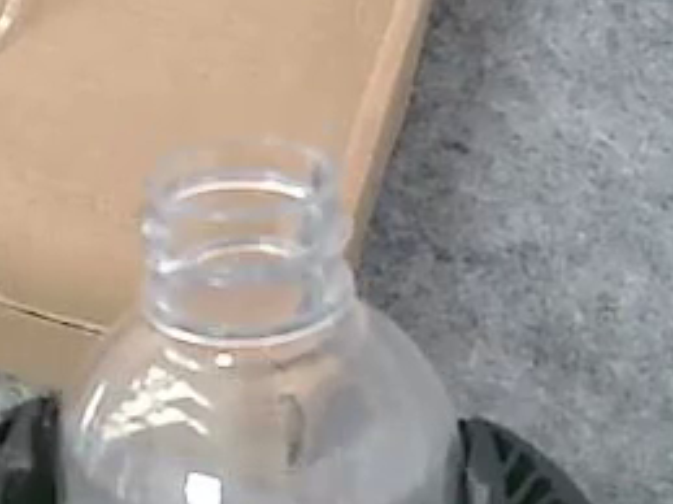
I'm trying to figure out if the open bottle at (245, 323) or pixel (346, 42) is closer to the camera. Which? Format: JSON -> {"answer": "open bottle at (245, 323)"}
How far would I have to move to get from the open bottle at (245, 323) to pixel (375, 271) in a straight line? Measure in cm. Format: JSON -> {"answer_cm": 12.2}
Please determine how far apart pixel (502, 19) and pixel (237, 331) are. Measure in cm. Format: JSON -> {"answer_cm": 17.1}
